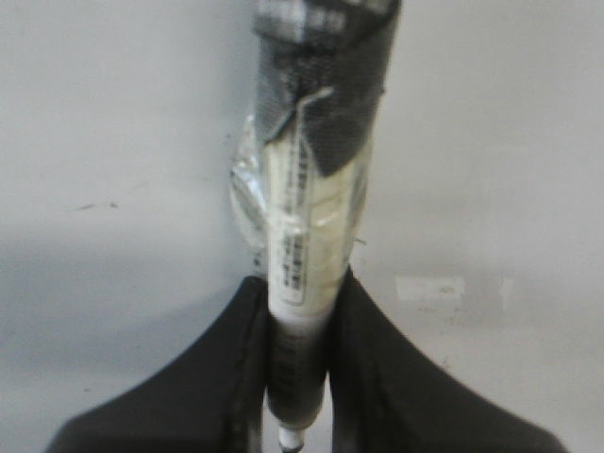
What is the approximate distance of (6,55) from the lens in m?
0.09

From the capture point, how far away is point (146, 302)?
126 millimetres

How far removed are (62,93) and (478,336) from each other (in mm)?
128

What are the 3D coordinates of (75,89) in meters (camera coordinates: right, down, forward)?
(-0.047, -0.024, 0.096)

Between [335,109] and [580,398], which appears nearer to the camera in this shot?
[335,109]

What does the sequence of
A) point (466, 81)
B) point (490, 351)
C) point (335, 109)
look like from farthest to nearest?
point (490, 351)
point (466, 81)
point (335, 109)

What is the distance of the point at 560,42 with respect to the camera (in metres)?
0.10

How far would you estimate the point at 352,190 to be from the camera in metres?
0.09

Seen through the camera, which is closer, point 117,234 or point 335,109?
point 335,109

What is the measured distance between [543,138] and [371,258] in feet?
0.17

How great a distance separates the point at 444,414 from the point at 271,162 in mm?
53

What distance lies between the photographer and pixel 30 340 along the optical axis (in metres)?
0.13

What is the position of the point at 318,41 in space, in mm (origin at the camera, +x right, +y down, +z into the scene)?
(3, -27, 76)

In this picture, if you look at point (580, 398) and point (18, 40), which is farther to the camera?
point (580, 398)

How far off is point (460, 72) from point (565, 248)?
6.2 cm

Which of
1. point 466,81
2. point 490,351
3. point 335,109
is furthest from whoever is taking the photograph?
point 490,351

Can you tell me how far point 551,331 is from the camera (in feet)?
0.47

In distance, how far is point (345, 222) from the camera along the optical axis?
9.8 cm

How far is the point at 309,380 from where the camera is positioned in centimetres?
11.3

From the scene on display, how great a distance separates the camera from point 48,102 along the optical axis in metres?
0.10

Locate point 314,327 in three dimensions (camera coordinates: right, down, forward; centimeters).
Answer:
(0.3, 2.8, 10.6)

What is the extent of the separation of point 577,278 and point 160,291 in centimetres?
11.7

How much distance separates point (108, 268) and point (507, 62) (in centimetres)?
10.8
